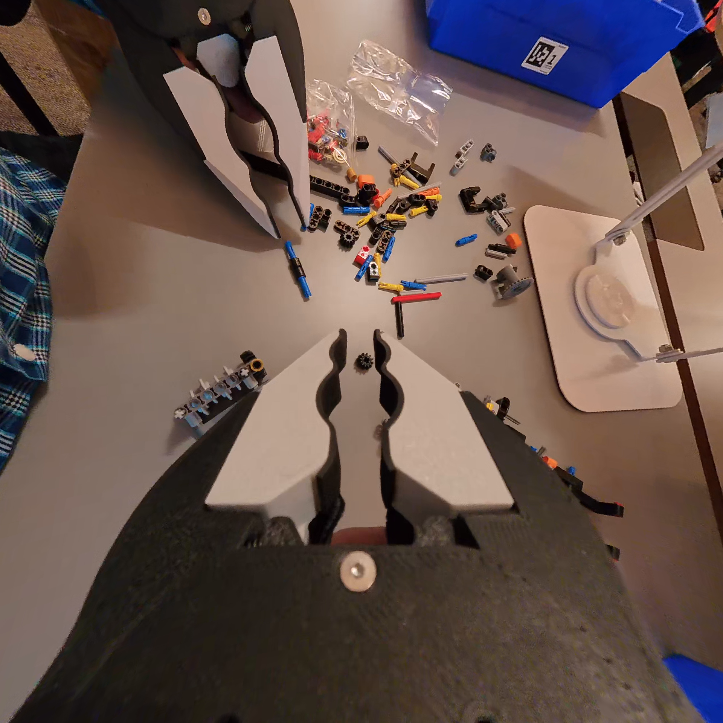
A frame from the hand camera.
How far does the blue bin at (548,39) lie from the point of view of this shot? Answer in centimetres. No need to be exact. 34 cm
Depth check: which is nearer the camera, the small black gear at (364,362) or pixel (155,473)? Pixel (155,473)
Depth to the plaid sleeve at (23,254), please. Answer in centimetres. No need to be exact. 17 cm
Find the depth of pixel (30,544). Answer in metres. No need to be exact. 0.16 m
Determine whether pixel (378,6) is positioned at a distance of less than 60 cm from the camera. Yep
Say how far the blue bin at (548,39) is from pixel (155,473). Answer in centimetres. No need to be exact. 57 cm
